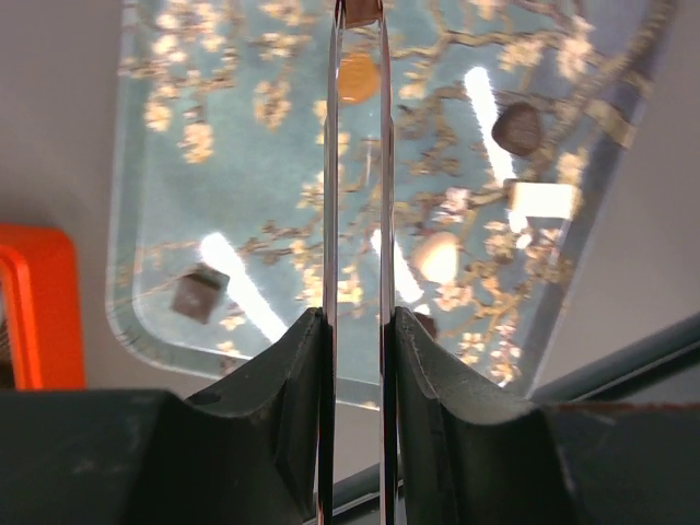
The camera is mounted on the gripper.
<question>Tell me whether the point at (532, 389) is closer to the camera than the point at (171, 127). (Y/N)</question>
<answer>N</answer>
<question>Camera-to-point at (597, 353) range, in centimeters? Write numbers in words.</question>
<answer>thirty-two centimetres</answer>
<question>Tell me the distance between the camera and the point at (32, 248). Give it in centimeters. Write numbers in words.</question>
<answer>twenty-six centimetres</answer>
<question>Are the camera and the point at (118, 93) less than 12 centimetres apart? (Y/N)</question>
<answer>N</answer>
